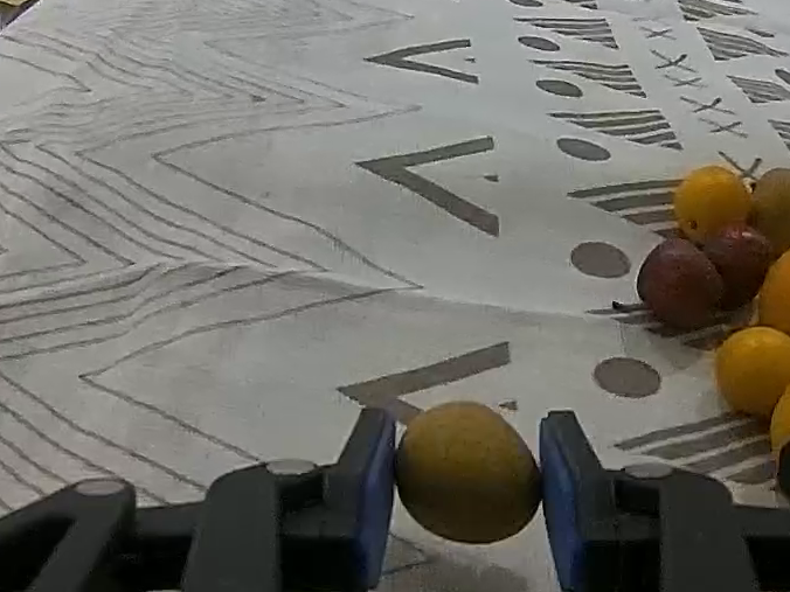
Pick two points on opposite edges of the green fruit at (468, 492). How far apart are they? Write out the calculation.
Real size ~ 2.4 cm
Opposite edges: (468, 402), (468, 543)
Apparent size = 543 - 402 = 141 px
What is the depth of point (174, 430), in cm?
17.8
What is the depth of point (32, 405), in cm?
17.4
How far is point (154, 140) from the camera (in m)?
0.26
